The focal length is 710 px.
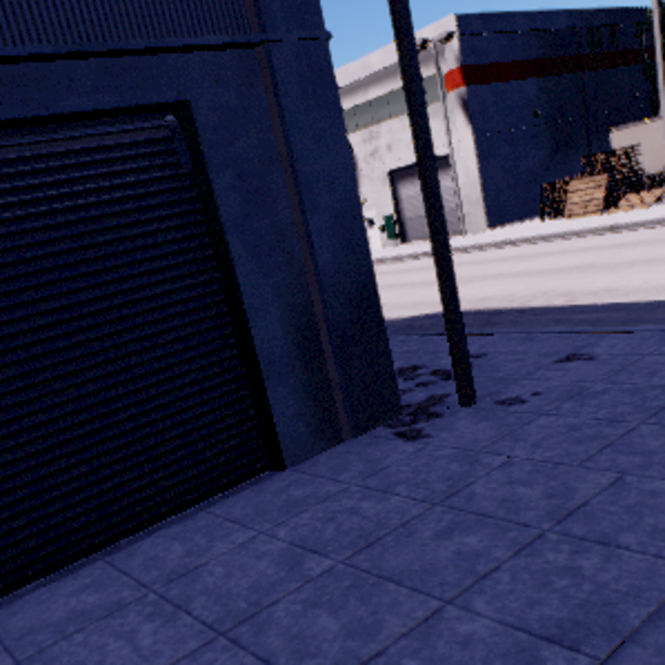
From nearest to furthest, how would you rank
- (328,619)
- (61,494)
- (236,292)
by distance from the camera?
(328,619), (61,494), (236,292)

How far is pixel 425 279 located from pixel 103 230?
20298mm

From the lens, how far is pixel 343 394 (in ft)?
30.6

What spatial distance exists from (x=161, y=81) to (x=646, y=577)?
675 centimetres

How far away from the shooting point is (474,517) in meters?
6.34

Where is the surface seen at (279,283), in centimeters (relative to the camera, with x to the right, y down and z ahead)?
(-67, -54, 894)

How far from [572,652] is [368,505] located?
3100 millimetres

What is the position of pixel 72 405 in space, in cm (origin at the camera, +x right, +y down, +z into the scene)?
(-282, 83, 760)

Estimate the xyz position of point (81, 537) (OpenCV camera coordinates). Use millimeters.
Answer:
(-2793, 2296, 7588)

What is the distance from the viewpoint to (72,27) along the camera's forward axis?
7.46m

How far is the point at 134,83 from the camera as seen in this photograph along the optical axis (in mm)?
7845

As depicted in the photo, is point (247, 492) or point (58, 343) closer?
point (58, 343)

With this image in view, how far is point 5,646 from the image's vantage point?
579cm

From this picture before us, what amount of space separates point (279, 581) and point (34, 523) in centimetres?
304

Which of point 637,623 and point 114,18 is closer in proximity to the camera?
point 637,623

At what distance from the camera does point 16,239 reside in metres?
7.33

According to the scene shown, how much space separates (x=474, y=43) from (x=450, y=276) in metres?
34.5

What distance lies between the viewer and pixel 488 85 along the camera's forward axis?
1614 inches

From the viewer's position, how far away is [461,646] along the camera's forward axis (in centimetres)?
451

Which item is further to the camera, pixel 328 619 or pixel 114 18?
pixel 114 18

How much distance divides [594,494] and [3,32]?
273 inches

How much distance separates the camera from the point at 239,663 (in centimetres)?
482

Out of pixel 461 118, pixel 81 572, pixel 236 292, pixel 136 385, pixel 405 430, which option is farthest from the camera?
pixel 461 118
